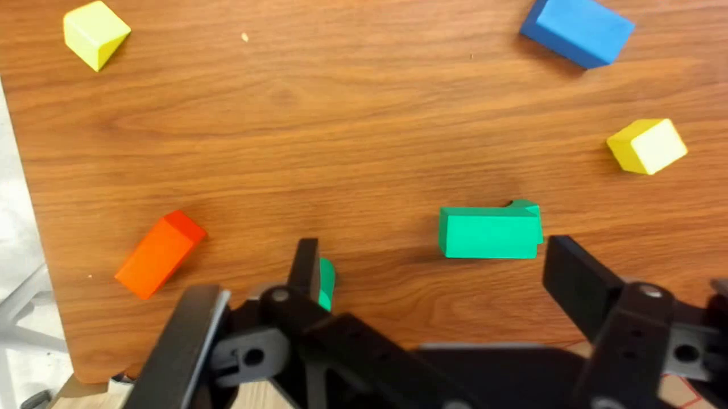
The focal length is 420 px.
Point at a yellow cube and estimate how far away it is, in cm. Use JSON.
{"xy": [646, 147], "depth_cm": 30.8}
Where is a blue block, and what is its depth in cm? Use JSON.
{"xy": [580, 32], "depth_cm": 28.9}
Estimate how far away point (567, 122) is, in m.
0.334
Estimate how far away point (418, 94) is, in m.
0.327
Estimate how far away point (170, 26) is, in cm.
31.3
